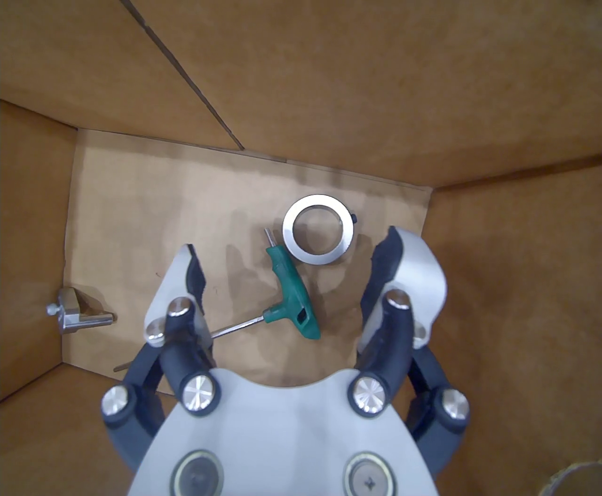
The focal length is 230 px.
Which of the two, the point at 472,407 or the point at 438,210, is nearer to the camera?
the point at 472,407

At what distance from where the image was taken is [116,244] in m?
0.184

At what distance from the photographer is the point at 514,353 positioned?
3.39 inches

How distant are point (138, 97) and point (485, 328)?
0.205 metres

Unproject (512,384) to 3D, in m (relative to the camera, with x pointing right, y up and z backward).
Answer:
(0.090, -0.059, -0.083)

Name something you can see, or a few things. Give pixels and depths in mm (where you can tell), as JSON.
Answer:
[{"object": "green T-handle hex key", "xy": [292, 292], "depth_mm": 167}, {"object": "silver metal ring", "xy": [317, 235]}, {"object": "small metal bracket", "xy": [75, 315], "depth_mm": 166}]

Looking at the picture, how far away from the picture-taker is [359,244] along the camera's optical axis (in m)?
0.175

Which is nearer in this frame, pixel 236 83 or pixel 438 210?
pixel 236 83

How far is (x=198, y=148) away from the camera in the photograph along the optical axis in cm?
17.2

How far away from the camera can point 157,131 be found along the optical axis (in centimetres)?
15.6

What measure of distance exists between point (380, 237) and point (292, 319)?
0.093 m

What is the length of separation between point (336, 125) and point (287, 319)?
0.474 ft

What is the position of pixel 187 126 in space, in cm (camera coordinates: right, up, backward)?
(-6.6, 7.1, -13.6)

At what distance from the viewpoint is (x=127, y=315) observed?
0.625ft

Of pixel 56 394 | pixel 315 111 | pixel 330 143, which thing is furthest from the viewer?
pixel 56 394

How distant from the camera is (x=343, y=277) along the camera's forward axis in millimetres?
178

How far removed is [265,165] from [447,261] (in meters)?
0.145

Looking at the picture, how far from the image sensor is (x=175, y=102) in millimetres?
106
